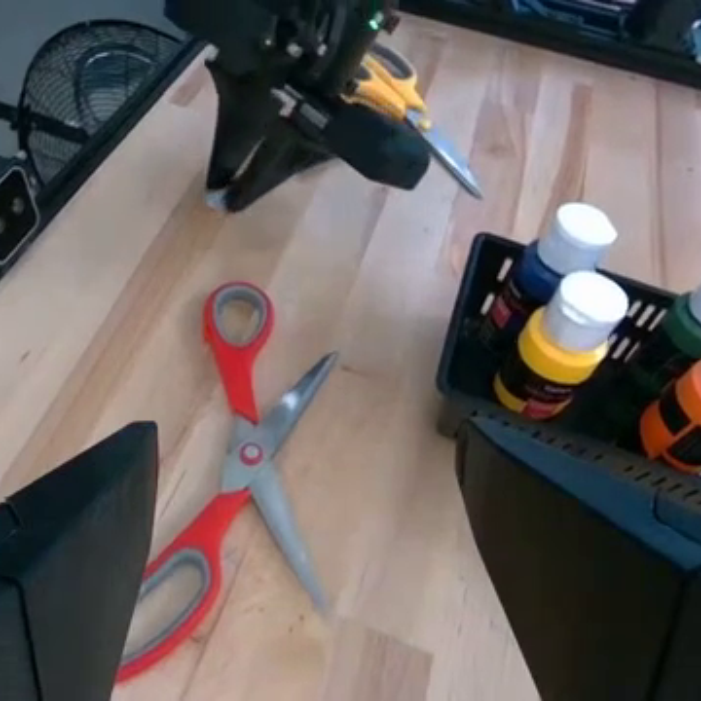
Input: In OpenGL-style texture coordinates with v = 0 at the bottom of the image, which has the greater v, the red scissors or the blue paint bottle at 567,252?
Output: The blue paint bottle.
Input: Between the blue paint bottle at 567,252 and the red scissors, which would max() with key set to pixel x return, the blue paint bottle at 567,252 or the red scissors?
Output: The blue paint bottle.
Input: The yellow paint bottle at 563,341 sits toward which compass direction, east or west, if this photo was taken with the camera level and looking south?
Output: West.
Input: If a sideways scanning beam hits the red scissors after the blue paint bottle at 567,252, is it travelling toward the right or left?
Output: Left.
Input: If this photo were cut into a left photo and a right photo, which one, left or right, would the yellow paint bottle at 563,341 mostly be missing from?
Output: Left.
